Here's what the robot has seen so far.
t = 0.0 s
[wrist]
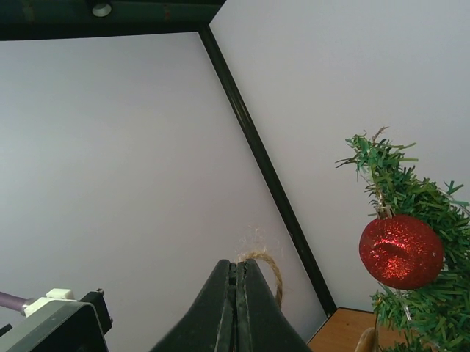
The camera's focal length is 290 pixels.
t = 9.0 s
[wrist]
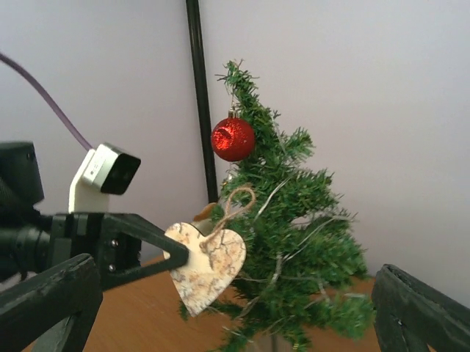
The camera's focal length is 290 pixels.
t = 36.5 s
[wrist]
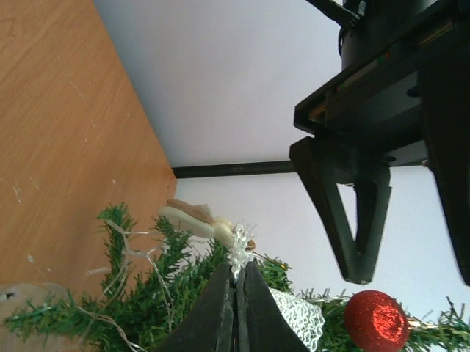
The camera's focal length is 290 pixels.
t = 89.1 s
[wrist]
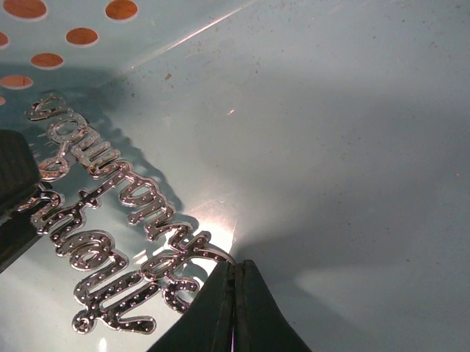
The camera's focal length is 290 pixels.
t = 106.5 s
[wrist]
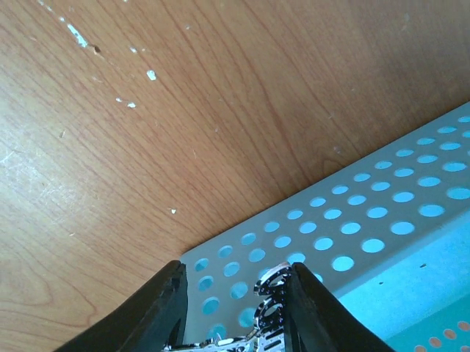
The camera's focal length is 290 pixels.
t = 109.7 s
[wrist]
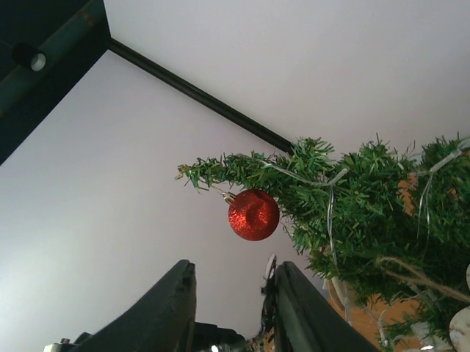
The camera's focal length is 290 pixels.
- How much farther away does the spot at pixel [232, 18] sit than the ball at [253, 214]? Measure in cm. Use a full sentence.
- From the camera, the spot at pixel [232, 18] is more distant than the ball at [253, 214] by 37.1 cm.
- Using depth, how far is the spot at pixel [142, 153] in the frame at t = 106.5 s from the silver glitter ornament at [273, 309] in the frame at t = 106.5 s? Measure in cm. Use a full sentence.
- The spot at pixel [142, 153] in the frame at t = 106.5 s and the silver glitter ornament at [273, 309] in the frame at t = 106.5 s are 10.1 cm apart.
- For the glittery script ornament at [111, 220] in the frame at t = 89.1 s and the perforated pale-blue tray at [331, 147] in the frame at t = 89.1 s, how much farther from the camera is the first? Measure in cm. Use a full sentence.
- The offset in depth of the glittery script ornament at [111, 220] in the frame at t = 89.1 s relative to the perforated pale-blue tray at [331, 147] in the frame at t = 89.1 s is 3.3 cm.
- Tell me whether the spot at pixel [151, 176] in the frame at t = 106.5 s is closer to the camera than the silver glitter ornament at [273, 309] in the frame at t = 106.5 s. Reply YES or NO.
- NO.
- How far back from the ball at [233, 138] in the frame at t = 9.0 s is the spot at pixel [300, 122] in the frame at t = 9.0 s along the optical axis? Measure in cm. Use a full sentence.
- The extra depth of the spot at pixel [300, 122] in the frame at t = 9.0 s over the ball at [233, 138] in the frame at t = 9.0 s is 45.3 cm.
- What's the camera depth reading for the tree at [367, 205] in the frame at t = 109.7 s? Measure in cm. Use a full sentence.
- The camera sees the tree at [367, 205] in the frame at t = 109.7 s at a depth of 23.3 cm.
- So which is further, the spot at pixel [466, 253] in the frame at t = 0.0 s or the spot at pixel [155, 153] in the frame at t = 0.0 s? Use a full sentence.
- From the camera's viewpoint, the farther of the spot at pixel [466, 253] in the frame at t = 0.0 s and the spot at pixel [155, 153] in the frame at t = 0.0 s is the spot at pixel [155, 153] in the frame at t = 0.0 s.
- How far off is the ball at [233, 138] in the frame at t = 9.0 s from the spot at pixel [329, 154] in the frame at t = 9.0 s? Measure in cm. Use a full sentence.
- In the real scene, the spot at pixel [329, 154] in the frame at t = 9.0 s and the ball at [233, 138] in the frame at t = 9.0 s are separated by 48.2 cm, point to point.
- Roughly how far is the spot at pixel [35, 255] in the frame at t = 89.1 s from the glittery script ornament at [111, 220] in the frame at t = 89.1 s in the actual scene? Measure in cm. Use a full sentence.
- The distance from the spot at pixel [35, 255] in the frame at t = 89.1 s to the glittery script ornament at [111, 220] in the frame at t = 89.1 s is 5.1 cm.
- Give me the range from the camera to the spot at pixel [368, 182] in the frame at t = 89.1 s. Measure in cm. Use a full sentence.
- From the lens, the spot at pixel [368, 182] in the frame at t = 89.1 s is about 7.9 cm away.
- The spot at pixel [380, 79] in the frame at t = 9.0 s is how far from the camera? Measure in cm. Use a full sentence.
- The depth of the spot at pixel [380, 79] in the frame at t = 9.0 s is 59.7 cm.
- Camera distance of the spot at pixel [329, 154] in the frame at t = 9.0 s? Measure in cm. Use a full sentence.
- The z-distance from the camera to the spot at pixel [329, 154] in the frame at t = 9.0 s is 72.0 cm.
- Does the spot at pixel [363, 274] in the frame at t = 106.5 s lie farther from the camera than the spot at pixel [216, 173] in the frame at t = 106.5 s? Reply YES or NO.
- NO.
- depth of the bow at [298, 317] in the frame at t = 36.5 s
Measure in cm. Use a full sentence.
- In camera coordinates, the bow at [298, 317] in the frame at t = 36.5 s has a depth of 11.2 cm.
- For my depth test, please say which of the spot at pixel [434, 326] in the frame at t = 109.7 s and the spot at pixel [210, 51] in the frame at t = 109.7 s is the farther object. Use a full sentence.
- Of the spot at pixel [434, 326] in the frame at t = 109.7 s and the spot at pixel [210, 51] in the frame at t = 109.7 s, the one sitting further away is the spot at pixel [210, 51] in the frame at t = 109.7 s.
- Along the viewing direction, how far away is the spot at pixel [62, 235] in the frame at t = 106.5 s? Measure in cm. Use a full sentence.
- The z-distance from the camera to the spot at pixel [62, 235] in the frame at t = 106.5 s is 15.6 cm.
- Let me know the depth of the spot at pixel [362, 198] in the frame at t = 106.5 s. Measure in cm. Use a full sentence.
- The distance between the lens and the spot at pixel [362, 198] in the frame at t = 106.5 s is 14.7 cm.
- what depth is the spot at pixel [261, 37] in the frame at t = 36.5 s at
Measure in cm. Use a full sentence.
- The distance between the lens and the spot at pixel [261, 37] in the frame at t = 36.5 s is 61.3 cm.
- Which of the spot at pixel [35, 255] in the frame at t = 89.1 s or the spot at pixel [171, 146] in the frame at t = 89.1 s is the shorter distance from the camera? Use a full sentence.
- Looking at the spot at pixel [35, 255] in the frame at t = 89.1 s and the spot at pixel [171, 146] in the frame at t = 89.1 s, the camera sits closer to the spot at pixel [171, 146] in the frame at t = 89.1 s.
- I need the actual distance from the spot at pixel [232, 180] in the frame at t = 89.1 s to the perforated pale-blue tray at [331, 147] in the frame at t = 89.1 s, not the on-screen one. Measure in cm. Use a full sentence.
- The vector from the spot at pixel [232, 180] in the frame at t = 89.1 s to the perforated pale-blue tray at [331, 147] in the frame at t = 89.1 s has a length of 3.1 cm.
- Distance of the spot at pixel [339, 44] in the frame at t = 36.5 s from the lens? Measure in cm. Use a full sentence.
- The photo places the spot at pixel [339, 44] in the frame at t = 36.5 s at a depth of 16.9 cm.
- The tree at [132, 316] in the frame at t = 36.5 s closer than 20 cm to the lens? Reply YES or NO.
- NO.
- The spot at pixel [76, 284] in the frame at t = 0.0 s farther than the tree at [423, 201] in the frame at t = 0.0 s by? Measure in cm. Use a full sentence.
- The extra depth of the spot at pixel [76, 284] in the frame at t = 0.0 s over the tree at [423, 201] in the frame at t = 0.0 s is 35.9 cm.
